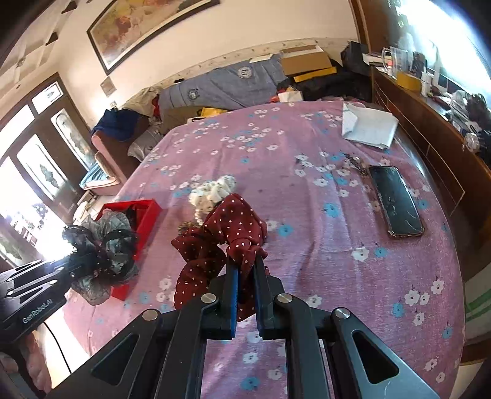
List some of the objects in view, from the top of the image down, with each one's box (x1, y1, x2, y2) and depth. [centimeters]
1. cardboard box: [281, 45, 332, 76], 90.0 cm
2. white folded paper: [342, 103, 398, 149], 36.4 cm
3. black smartphone: [368, 166, 424, 238], 22.3 cm
4. cream scrunchie: [189, 175, 236, 225], 34.5 cm
5. red box: [95, 200, 162, 301], 38.1 cm

